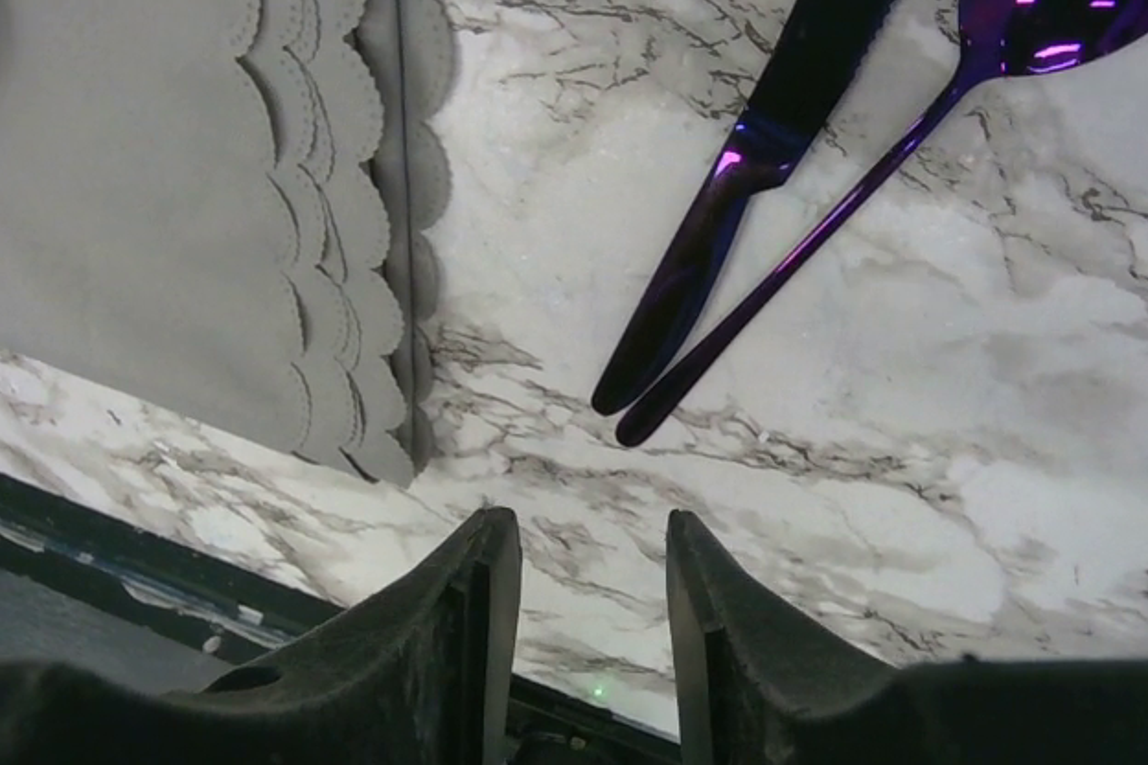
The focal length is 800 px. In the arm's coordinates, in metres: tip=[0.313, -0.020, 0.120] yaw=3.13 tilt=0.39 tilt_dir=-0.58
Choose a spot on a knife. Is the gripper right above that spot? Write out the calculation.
Knife: at (768, 135)
Going straight down, the gripper lands at: (720, 277)
Offset right in the picture ≈ 0.011 m
Offset up in the picture ≈ 0.041 m
Picture right, in the arm's axes = (cos(yaw), sin(yaw)) = (cos(3.13), sin(3.13)) = (-1.000, 0.012)
Picture up, in the arm's axes = (-sin(yaw), cos(yaw)) = (-0.012, -1.000)
Move = offset right × picture right + offset up × picture up = 0.011 × (-1.000, 0.012) + 0.041 × (-0.012, -1.000) = (-0.011, -0.041) m
Goal = tip + move = (0.313, -0.020) + (-0.011, -0.041) = (0.302, -0.061) m
Length of the move = √((-0.011)² + (-0.041)²) = 0.042 m
Lined up (within 0.02 m)? 0.042 ≥ 0.02, so no
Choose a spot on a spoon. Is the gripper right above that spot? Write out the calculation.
Spoon: at (1045, 24)
Going straight down, the gripper lands at: (720, 277)
Offset right in the picture ≈ 0.063 m
Offset up in the picture ≈ 0.073 m
Picture right, in the arm's axes = (cos(yaw), sin(yaw)) = (cos(3.13), sin(3.13)) = (-1.000, 0.012)
Picture up, in the arm's axes = (-sin(yaw), cos(yaw)) = (-0.012, -1.000)
Move = offset right × picture right + offset up × picture up = 0.063 × (-1.000, 0.012) + 0.073 × (-0.012, -1.000) = (-0.064, -0.072) m
Goal = tip + move = (0.313, -0.020) + (-0.064, -0.072) = (0.249, -0.092) m
Length of the move = √((-0.064)² + (-0.072)²) = 0.096 m
Lined up (within 0.02 m)? 0.096 ≥ 0.02, so no
